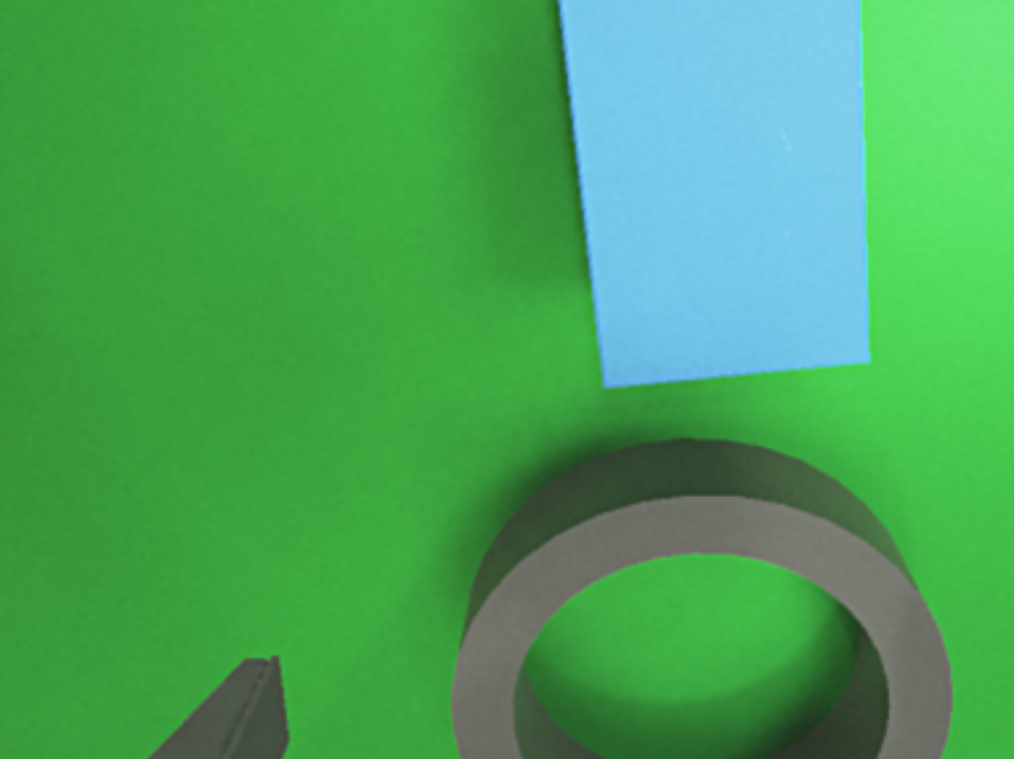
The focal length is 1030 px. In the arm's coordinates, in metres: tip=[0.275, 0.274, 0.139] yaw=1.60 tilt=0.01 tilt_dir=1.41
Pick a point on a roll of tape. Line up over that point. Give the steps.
Roll of tape: at (702, 516)
Where the gripper would land: (651, 350)
Gap right in the picture ≈ 0.008 m
Gap up in the picture ≈ -0.023 m
Picture right, in the arm's axes = (cos(yaw), sin(yaw)) = (cos(1.60), sin(1.60)) = (-0.029, 1.000)
Picture up, in the arm's axes = (-sin(yaw), cos(yaw)) = (-1.000, -0.029)
Move = gap right · picture right + gap up · picture up = 0.008 · (-0.029, 1.000) + (-0.023) · (-1.000, -0.029) = (0.023, 0.009) m
Target = tip + move = (0.275, 0.274) + (0.023, 0.009) = (0.298, 0.283) m
Distance to move = √(0.023² + 0.009²) = 0.025 m
Already lined up (within 0.02 m)? 0.025 ≥ 0.02, so no
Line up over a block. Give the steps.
Block: at (715, 96)
Where the gripper would land: (651, 350)
Gap right in the picture ≈ 0.006 m
Gap up in the picture ≈ 0.058 m
Picture right, in the arm's axes = (cos(yaw), sin(yaw)) = (cos(1.60), sin(1.60)) = (-0.029, 1.000)
Picture up, in the arm's axes = (-sin(yaw), cos(yaw)) = (-1.000, -0.029)
Move = gap right · picture right + gap up · picture up = 0.006 · (-0.029, 1.000) + 0.058 · (-1.000, -0.029) = (-0.058, 0.004) m
Target = tip + move = (0.275, 0.274) + (-0.058, 0.004) = (0.217, 0.278) m
Distance to move = √((-0.058)² + 0.004²) = 0.058 m
Already lined up (within 0.02 m)? 0.058 ≥ 0.02, so no
